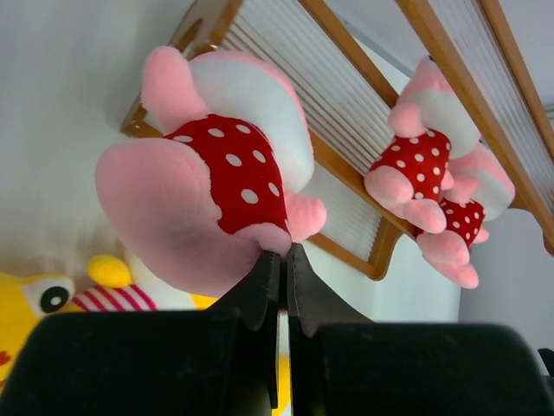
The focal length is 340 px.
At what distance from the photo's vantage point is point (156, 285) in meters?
0.326

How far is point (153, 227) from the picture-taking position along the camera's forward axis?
134 mm

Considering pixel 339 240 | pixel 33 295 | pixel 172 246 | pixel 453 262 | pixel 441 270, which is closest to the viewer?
pixel 172 246

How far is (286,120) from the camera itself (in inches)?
7.81

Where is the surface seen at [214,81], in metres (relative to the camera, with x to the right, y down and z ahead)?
(-0.037, -0.070, 0.185)

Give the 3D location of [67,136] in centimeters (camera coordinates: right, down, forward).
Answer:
(-21.5, -7.2, 33.6)

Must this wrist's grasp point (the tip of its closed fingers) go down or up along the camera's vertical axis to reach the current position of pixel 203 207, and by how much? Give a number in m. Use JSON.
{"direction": "up", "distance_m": 0.020}

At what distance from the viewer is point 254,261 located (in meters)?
0.138

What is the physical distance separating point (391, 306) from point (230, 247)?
2.082 ft

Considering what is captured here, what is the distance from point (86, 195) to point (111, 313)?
36.5 cm

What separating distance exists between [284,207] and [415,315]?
2.331 feet

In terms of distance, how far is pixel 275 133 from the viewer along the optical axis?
19.4 cm

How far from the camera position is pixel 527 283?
2.710 ft

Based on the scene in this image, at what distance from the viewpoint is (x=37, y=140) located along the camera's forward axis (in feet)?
1.056

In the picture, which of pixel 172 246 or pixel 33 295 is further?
pixel 33 295

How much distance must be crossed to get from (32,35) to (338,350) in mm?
415

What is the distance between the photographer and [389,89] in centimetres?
41.2

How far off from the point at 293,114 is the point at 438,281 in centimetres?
75.6

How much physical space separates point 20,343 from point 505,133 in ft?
1.454

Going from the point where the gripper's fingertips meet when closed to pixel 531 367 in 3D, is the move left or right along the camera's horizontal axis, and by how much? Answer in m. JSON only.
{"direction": "right", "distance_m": 0.022}

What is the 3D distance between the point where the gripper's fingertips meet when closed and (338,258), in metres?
0.457

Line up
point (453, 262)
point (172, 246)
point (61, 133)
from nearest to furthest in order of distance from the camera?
point (172, 246) < point (61, 133) < point (453, 262)

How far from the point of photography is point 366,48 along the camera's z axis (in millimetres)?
627

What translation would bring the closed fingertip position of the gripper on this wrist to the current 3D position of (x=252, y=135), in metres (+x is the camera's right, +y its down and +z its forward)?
(-0.016, -0.056, 0.024)

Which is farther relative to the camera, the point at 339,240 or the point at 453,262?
the point at 339,240

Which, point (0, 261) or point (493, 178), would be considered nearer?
point (0, 261)

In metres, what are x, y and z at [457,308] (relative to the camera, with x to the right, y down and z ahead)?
(0.464, 0.262, 0.884)
